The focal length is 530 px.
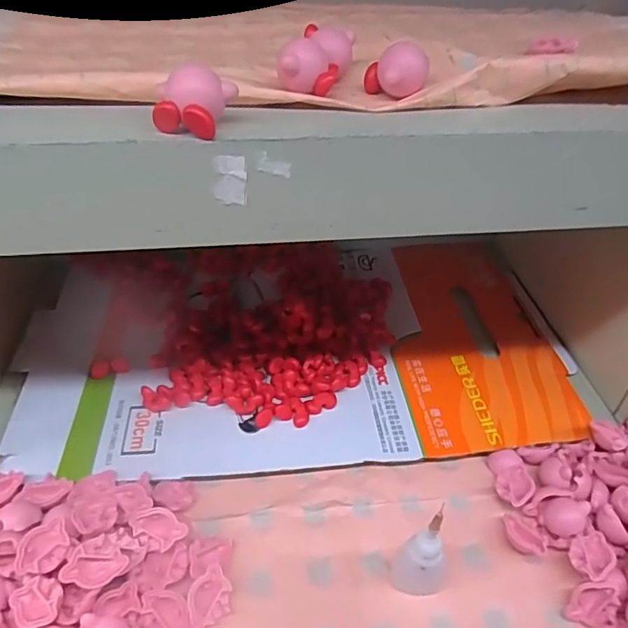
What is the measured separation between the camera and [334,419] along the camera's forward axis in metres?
0.457

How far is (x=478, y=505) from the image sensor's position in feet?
1.352

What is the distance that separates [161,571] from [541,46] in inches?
16.58

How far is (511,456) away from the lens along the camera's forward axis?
0.435m

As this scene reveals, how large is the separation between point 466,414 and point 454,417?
0.012m

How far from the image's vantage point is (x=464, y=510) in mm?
407

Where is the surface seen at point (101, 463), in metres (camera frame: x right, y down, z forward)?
(-0.165, 0.116, 0.411)

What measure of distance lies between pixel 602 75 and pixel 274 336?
33.5 centimetres

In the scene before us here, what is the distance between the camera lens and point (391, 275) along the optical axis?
23.96 inches

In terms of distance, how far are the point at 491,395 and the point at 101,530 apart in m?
0.335

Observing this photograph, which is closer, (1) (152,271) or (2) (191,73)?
(2) (191,73)

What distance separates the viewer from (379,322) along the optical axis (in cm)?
53.9

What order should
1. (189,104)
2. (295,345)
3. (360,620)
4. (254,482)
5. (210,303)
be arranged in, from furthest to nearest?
(210,303) > (295,345) > (254,482) > (360,620) > (189,104)

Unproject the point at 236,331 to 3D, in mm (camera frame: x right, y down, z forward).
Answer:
(-77, 18, 518)

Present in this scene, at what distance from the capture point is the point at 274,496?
410 mm

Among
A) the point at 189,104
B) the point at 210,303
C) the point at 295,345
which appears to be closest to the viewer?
the point at 189,104

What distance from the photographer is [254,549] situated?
1.238ft

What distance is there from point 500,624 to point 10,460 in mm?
372

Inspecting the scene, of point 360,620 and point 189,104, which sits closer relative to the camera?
point 189,104

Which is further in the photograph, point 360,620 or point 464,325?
point 464,325

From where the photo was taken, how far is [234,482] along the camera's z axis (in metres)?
0.418

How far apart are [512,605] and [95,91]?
415 millimetres

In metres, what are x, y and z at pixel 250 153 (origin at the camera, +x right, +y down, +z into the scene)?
(-0.031, -0.079, 0.259)
